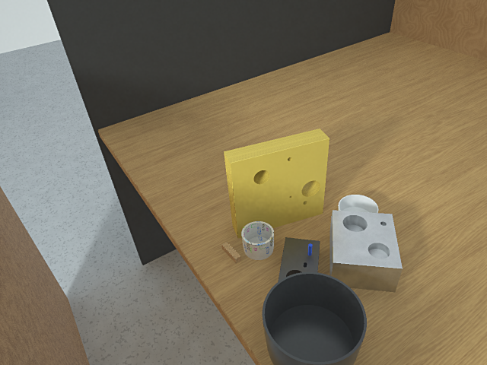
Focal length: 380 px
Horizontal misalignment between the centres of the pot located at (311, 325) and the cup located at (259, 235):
23.2 centimetres
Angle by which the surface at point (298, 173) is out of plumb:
0 degrees
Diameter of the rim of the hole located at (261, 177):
3.5 centimetres
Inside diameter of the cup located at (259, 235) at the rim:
5.9 centimetres
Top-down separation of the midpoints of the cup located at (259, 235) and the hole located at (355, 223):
19.8 centimetres
